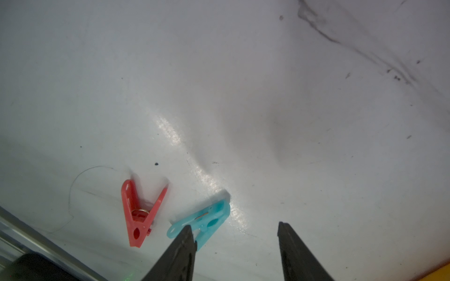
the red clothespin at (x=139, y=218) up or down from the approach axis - down
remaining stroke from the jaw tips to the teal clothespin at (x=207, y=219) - 3 cm
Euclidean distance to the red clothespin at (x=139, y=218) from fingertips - 8 cm
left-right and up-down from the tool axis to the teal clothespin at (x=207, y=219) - left 2 cm and down 3 cm
